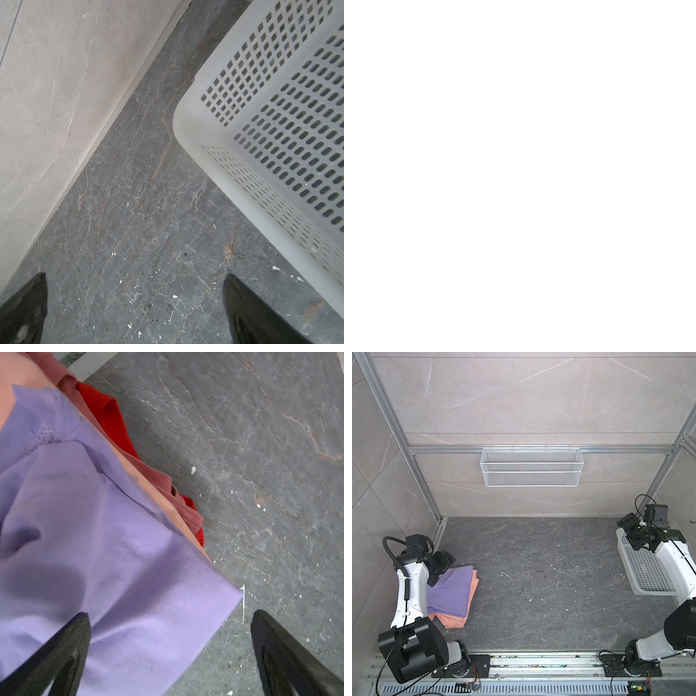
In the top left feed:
Looking at this photo, what's the depth of the basket @ <200, 119>, in millimetres? No need to be exact. Format: JSON
=> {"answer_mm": 259}
Camera distance of the surface at <174, 295>, in millimetres? No need to be exact. Format: JSON
=> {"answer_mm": 334}
Compute the depth of the surface at <78, 181> in camera coordinates. Use millimetres. No need to be exact. Format: JSON
=> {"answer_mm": 475}
Depth to the surface at <336, 230>, please. Use millimetres. No need to be exact. Format: JSON
=> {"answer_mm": 255}
What's the range from the camera to the surface at <221, 88>, in millimetres? No need to be exact. Format: JSON
=> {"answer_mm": 253}
Give the depth of the surface at <272, 47> relative to the camera. Use millimetres. No need to be exact. Format: JSON
=> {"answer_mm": 252}
quick q: the surface at <43, 298> under 31 mm from the cam? Format: JSON
=> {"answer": false}
What is the distance between the camera and the surface at <332, 207>, in millimetres? No need to be exact. Format: JSON
=> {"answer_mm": 257}
